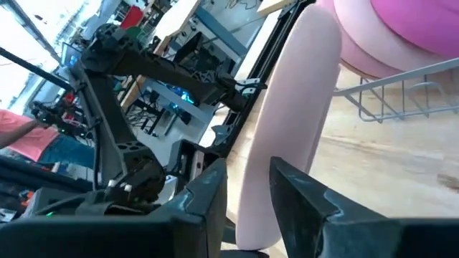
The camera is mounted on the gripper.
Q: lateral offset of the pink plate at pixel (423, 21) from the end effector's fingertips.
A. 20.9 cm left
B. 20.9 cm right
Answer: B
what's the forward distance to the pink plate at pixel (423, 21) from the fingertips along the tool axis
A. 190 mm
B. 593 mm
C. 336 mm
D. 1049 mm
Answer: A
